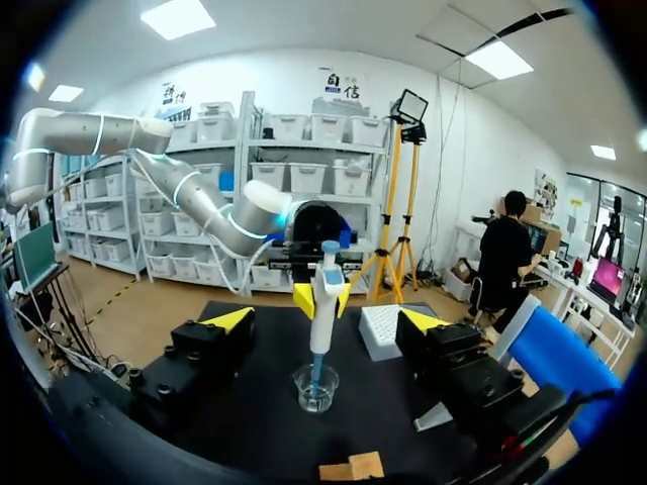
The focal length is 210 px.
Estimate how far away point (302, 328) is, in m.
0.50
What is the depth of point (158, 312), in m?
1.32
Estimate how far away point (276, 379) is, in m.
0.34
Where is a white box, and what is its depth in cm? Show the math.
Location: (306, 174)
Opposite edges: (291, 177), (323, 179)
Size in pixels = sqrt((323 - 291)^2 + (179 - 177)^2) = 32 px
Physical size ≈ 24.2 cm
Depth = focal length * physical size / size in pixels = 210 * 24.2 / 32 = 158.8 cm
